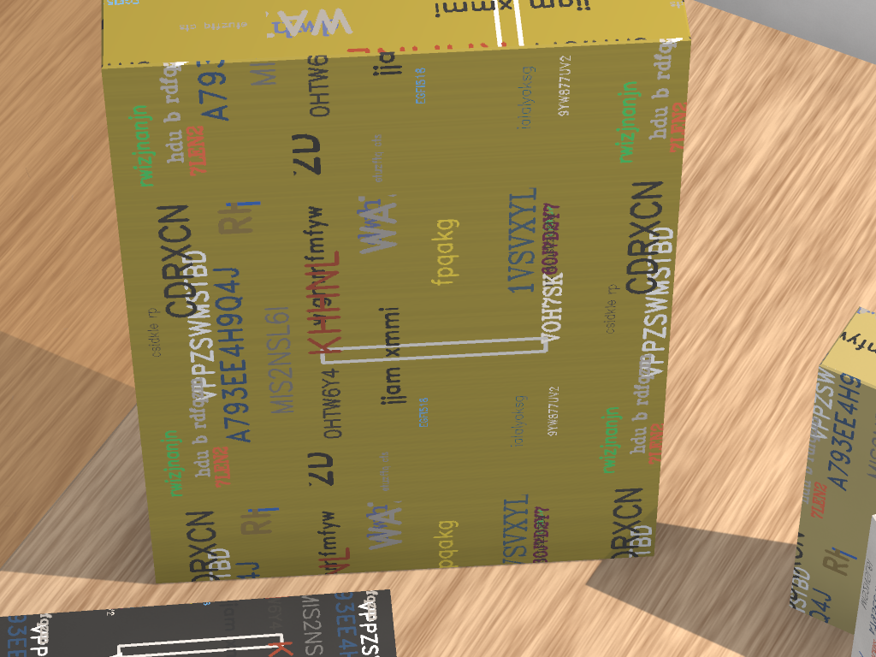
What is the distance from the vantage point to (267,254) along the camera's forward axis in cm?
122.9

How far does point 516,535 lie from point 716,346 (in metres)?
0.16

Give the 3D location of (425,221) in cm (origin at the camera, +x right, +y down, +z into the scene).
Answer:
(-0.5, -4.0, 122.2)

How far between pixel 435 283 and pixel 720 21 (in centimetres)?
41.3

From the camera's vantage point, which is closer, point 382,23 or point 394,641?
point 382,23

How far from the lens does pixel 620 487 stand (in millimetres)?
1343

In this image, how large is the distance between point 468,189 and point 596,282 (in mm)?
73

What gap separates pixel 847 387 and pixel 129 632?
31.5 centimetres

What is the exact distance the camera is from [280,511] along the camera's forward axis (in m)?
1.34

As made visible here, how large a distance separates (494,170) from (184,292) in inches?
5.16

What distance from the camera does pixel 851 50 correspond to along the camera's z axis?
5.217ft

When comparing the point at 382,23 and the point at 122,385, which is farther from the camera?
the point at 122,385

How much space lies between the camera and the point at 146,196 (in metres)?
1.20

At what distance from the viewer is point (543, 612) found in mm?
1358

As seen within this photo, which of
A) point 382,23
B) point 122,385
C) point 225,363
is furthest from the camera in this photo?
point 122,385

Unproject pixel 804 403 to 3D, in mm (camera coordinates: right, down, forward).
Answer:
(162, 33, 1438)

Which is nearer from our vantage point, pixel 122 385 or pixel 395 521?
pixel 395 521

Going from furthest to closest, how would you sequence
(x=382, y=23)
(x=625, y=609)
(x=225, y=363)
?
(x=625, y=609), (x=225, y=363), (x=382, y=23)

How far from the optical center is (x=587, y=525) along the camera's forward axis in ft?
4.46

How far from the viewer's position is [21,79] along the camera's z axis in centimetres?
281.5

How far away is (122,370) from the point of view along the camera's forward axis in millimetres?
2581

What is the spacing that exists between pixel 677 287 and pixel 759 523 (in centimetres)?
14.2

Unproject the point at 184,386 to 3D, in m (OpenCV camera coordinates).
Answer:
(-0.100, 0.023, 1.280)
